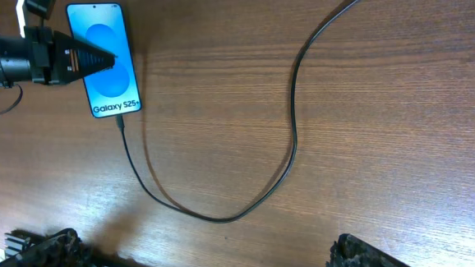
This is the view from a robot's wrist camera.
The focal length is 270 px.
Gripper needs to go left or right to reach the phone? left
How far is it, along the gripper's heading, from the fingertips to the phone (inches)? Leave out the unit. 13.4
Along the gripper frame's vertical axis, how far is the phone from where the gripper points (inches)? 3.2 up
